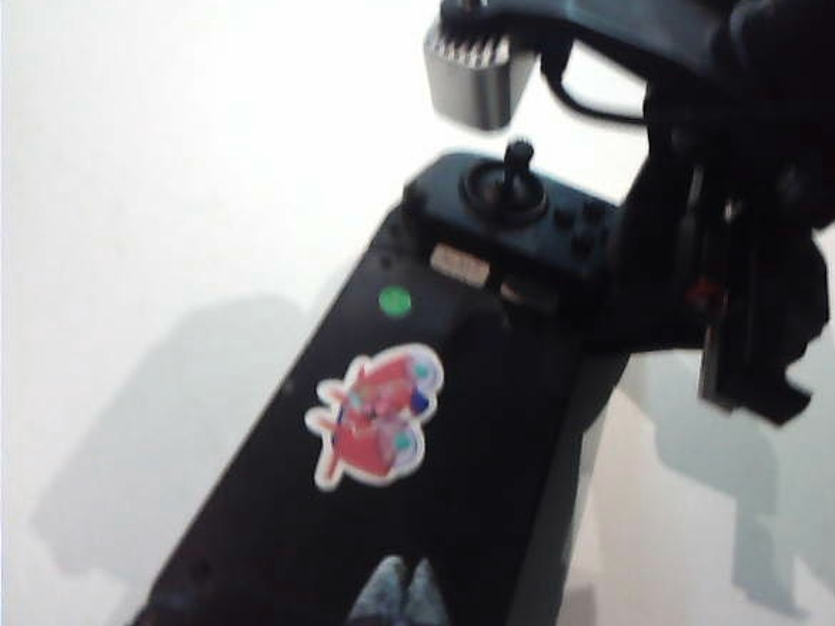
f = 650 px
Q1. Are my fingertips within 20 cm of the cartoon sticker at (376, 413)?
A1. Yes.

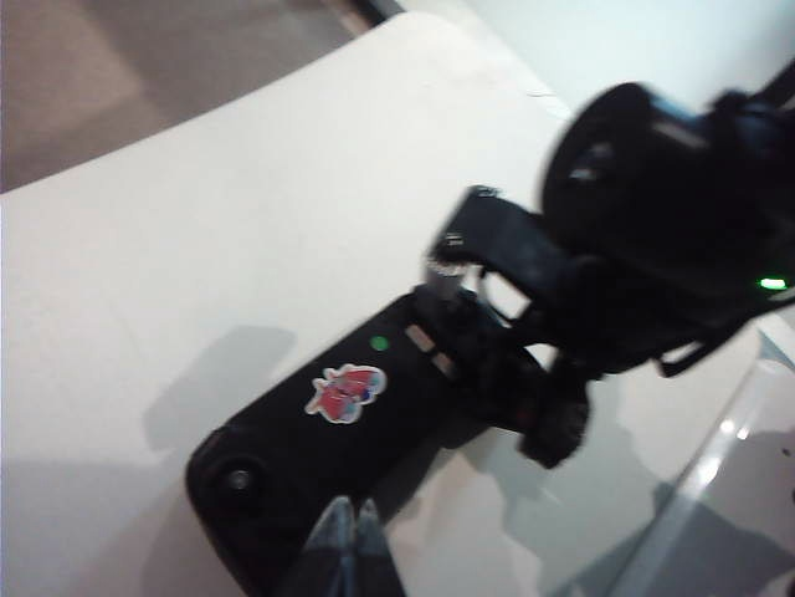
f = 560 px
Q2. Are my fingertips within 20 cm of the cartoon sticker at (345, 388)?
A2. No.

